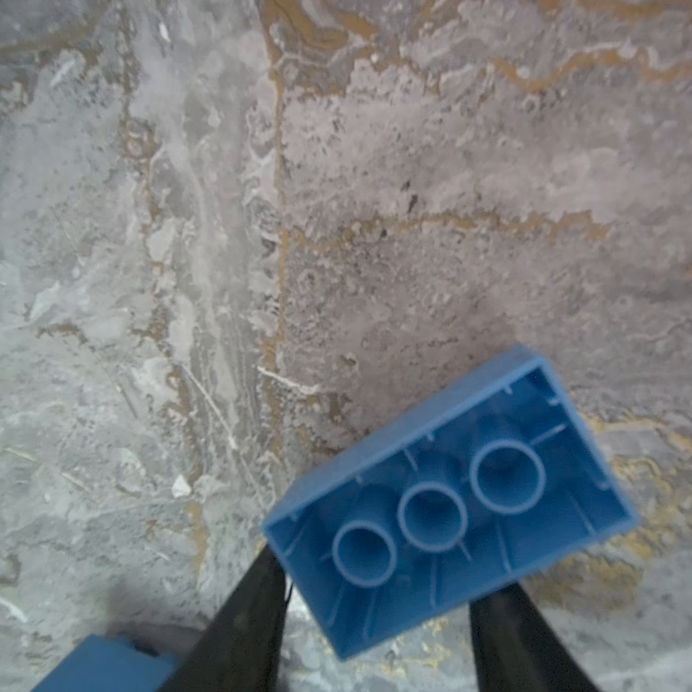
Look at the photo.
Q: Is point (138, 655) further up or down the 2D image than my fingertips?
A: In the 2D image, point (138, 655) appears further down.
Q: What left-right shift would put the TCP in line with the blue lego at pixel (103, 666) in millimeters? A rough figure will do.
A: It comes to 76 millimetres left.
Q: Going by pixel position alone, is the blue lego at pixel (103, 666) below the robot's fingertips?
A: Yes.
